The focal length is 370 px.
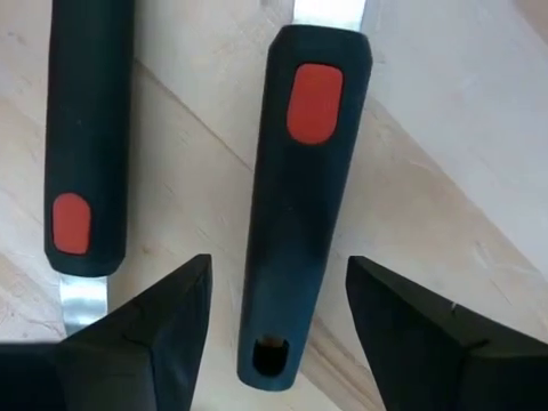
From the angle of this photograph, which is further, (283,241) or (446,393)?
(283,241)

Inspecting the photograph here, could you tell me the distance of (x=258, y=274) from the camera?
0.115 metres

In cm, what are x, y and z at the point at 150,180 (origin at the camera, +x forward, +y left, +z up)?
(12.9, 4.4, 0.9)

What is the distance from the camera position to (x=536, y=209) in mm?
125

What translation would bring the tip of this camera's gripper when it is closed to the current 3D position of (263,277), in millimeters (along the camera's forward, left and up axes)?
(5, 6, -3)

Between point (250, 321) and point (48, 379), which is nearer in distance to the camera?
point (48, 379)

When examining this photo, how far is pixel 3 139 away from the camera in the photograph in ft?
0.416

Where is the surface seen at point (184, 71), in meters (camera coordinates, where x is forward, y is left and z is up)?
(0.119, 0.029, 0.044)

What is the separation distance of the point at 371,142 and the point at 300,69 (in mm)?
42

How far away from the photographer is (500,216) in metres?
0.127

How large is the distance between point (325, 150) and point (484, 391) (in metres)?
0.062

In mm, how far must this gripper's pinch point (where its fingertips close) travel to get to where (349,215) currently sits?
34

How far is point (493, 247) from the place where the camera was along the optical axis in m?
0.129

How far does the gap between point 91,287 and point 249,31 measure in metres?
0.099

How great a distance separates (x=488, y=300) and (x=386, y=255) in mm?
39

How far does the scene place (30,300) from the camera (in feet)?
0.469

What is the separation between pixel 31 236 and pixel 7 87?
0.181 ft

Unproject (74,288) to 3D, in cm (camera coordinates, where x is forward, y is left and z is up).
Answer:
(12.2, 6.9, -2.9)

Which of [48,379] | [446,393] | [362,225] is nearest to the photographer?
[48,379]

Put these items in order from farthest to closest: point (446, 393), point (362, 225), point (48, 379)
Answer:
point (362, 225), point (446, 393), point (48, 379)

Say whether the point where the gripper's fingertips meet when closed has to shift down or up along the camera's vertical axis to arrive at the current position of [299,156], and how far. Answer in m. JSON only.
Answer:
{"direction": "up", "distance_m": 0.032}

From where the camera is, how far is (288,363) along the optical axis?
0.417 feet

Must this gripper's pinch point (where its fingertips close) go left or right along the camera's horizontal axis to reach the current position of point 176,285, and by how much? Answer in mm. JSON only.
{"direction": "left", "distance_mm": 24}

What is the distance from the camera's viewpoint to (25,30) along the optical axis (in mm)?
117

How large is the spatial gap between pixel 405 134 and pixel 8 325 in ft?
0.563

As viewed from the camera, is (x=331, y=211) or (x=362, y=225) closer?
(x=331, y=211)

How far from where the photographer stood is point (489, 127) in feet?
0.393
